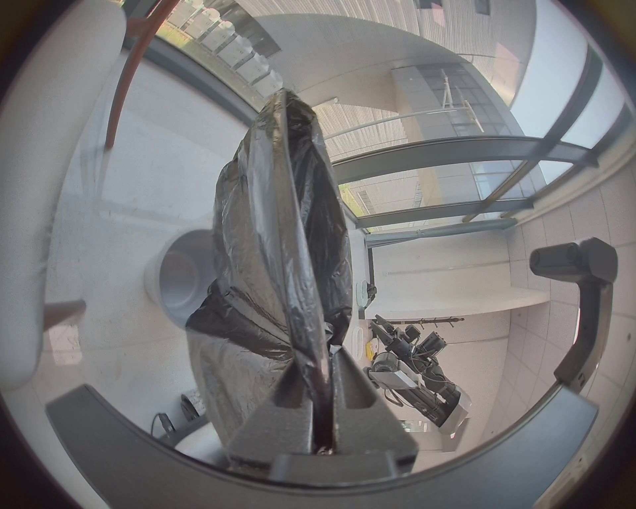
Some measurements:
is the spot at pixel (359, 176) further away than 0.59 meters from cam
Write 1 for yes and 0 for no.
1
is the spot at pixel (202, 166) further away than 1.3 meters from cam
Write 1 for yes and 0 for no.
0
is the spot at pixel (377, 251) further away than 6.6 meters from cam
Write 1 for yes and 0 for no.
0
